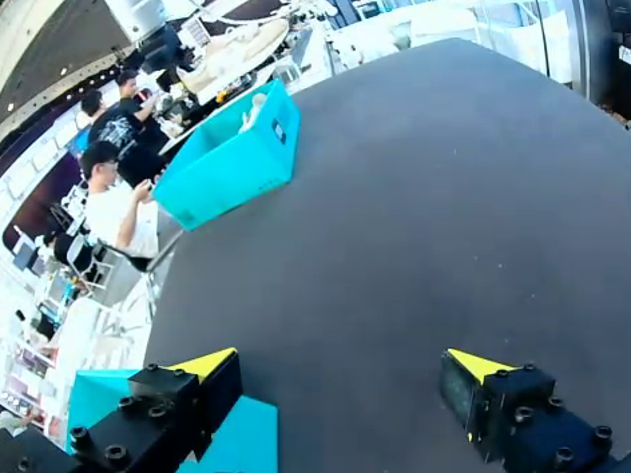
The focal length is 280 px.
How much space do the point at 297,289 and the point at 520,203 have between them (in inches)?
12.16

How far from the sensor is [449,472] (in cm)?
15.3

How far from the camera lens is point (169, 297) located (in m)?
0.52

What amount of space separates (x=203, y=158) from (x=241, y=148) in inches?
3.16

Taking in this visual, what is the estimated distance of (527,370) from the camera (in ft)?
0.20

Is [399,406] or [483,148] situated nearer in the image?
[399,406]

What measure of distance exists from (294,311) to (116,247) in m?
1.46

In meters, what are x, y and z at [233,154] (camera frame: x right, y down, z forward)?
(-0.157, -0.155, 0.504)

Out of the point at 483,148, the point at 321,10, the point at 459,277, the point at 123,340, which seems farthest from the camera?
the point at 321,10

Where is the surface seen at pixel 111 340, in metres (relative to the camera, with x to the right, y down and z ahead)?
(-1.271, 0.608, 1.317)

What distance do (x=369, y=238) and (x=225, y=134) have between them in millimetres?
680

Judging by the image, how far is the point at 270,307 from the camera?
0.37m

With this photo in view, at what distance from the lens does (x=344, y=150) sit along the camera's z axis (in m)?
0.54

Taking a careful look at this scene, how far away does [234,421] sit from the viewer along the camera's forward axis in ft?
0.69

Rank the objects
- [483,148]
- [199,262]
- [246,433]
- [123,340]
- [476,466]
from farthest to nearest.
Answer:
[123,340] > [199,262] > [483,148] > [246,433] > [476,466]

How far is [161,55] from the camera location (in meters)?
0.44

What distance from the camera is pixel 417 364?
23.5 centimetres

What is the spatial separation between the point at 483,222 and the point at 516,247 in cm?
5.4

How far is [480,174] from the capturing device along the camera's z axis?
0.34 meters

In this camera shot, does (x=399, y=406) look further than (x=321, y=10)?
No

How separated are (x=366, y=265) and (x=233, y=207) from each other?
1.219 ft

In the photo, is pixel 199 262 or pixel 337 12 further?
pixel 337 12

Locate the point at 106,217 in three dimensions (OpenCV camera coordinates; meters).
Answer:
(-1.157, -0.117, 1.242)
